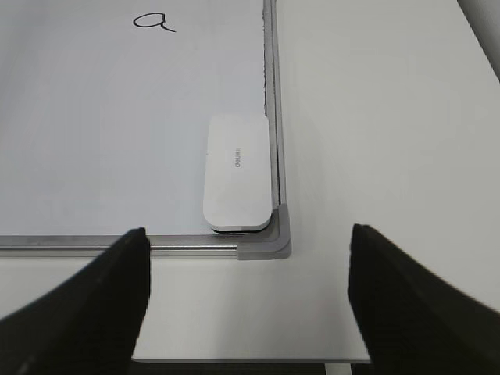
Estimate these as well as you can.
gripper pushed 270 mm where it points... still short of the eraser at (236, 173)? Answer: No.
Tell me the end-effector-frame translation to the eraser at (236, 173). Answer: Left by 7 mm, down by 70 mm, forward by 216 mm.
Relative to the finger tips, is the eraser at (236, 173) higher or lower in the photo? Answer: Higher.
